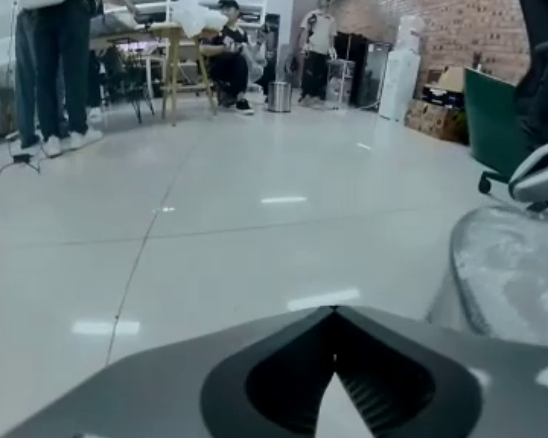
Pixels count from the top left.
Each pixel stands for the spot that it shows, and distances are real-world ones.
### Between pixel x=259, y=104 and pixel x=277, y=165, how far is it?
209 centimeters

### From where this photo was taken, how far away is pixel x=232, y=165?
98 centimeters

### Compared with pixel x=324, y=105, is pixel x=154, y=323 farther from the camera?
no

